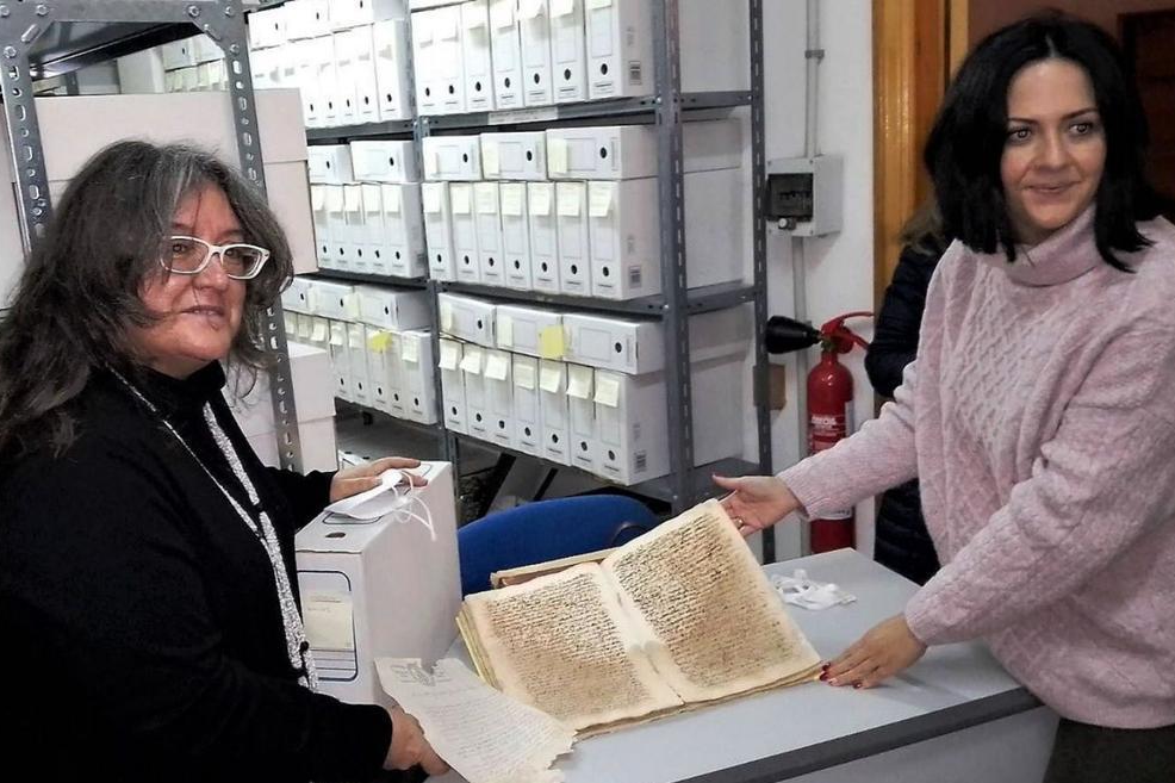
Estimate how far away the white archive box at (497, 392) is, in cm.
303.9
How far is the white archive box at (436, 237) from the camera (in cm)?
310.4
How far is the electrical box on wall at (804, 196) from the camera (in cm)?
249.2
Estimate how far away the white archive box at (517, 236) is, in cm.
280.5
